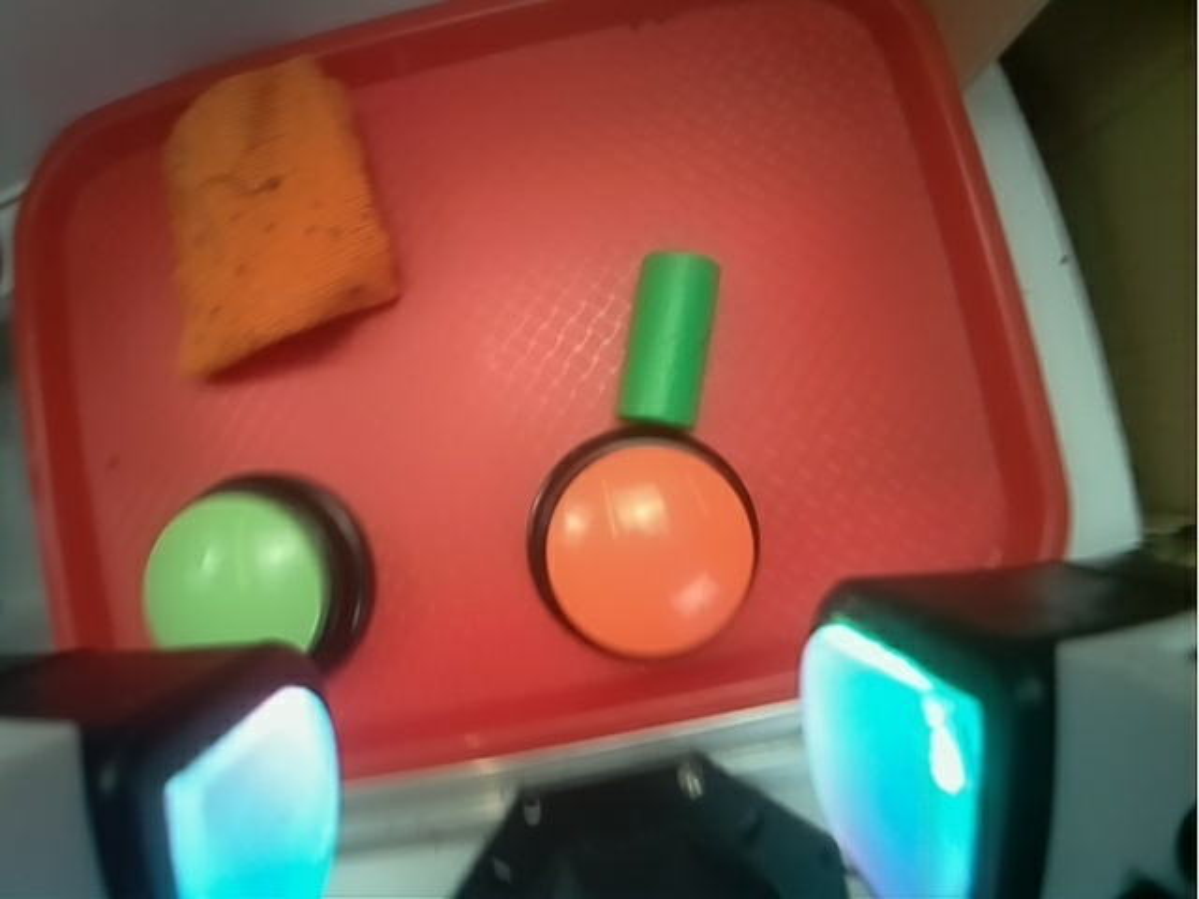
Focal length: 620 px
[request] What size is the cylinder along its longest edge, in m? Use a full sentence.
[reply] End to end, the cylinder spans about 0.063 metres.
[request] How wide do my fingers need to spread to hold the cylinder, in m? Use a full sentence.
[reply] The cylinder is roughly 0.029 metres across.
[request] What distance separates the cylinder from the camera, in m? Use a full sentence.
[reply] The estimated depth of the cylinder from the camera is 0.221 metres.
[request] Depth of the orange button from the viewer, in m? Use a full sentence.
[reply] Along the camera's viewing axis, the orange button is 0.214 metres out.
